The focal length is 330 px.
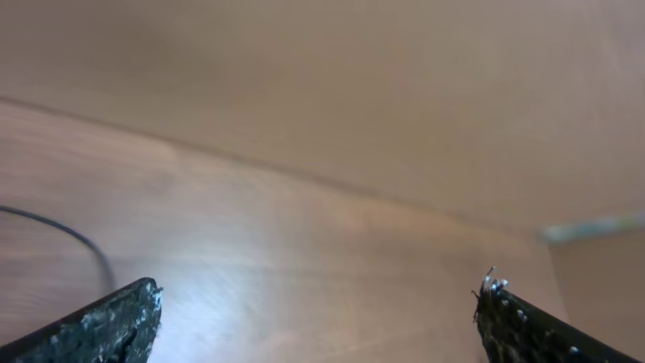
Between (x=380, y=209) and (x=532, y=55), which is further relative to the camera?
(x=380, y=209)

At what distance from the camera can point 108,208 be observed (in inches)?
15.80

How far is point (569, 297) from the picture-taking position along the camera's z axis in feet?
3.12

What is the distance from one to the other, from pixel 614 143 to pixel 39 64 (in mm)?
752

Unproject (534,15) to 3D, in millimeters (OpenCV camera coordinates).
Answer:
(191, -150, 293)

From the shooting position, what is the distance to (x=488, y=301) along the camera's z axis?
9.0 cm

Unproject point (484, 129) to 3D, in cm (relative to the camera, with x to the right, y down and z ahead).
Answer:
(22.5, -7.3, 45.6)

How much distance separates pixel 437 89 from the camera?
381 millimetres

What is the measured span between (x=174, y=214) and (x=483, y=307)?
429 millimetres

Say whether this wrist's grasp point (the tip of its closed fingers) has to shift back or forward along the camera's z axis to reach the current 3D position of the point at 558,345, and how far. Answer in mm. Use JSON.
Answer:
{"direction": "back", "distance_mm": 31}

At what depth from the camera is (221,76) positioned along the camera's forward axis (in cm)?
35.5

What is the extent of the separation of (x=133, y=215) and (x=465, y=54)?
0.43m

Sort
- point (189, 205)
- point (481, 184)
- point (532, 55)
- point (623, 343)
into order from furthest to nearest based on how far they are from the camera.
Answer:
point (623, 343) > point (481, 184) > point (189, 205) > point (532, 55)

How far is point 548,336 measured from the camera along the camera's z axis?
67mm

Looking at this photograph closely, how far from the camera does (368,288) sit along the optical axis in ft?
1.91

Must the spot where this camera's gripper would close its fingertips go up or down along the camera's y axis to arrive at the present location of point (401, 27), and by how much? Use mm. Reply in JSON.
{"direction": "up", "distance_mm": 177}

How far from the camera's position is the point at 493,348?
0.285 feet

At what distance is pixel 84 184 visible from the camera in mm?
396

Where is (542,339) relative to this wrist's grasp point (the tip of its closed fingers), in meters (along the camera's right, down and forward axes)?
(0.047, -0.001, -0.027)

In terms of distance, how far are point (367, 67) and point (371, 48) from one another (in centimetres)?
2.5

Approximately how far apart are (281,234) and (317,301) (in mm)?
121

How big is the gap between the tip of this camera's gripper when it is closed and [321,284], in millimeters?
456

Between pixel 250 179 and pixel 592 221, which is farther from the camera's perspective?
pixel 592 221

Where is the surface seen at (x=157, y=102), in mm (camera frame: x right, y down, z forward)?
(-199, -96, 391)

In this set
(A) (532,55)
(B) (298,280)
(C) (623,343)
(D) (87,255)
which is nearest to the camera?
(A) (532,55)

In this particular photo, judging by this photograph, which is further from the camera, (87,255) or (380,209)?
(380,209)

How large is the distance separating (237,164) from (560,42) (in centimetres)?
43.6
